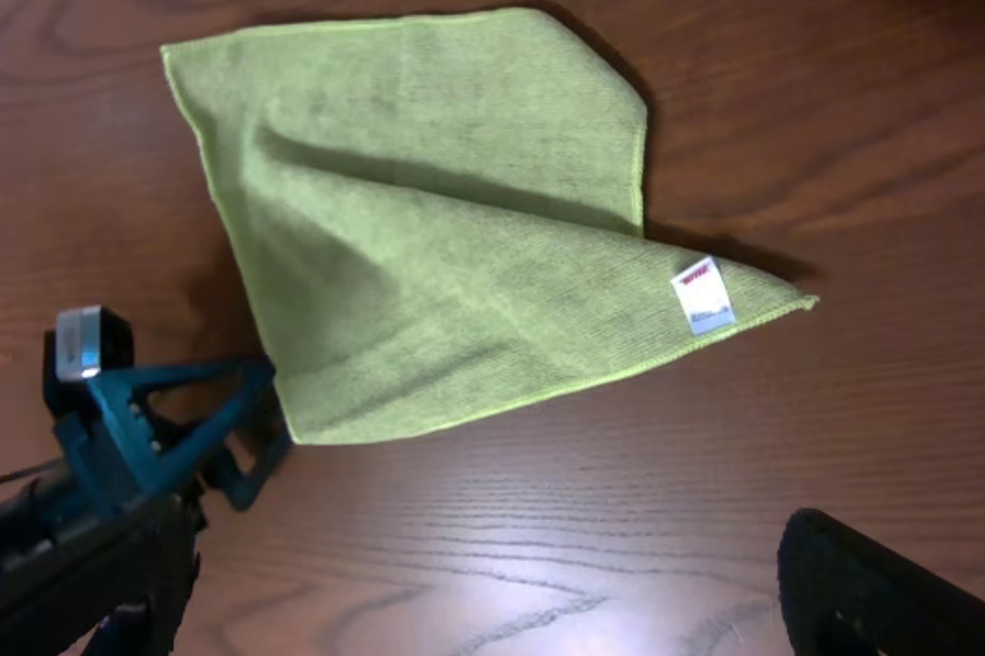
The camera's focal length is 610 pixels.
Prompt: distance gripper fingertips→the green cloth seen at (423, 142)? I need it in millimeters.
Response: 306mm

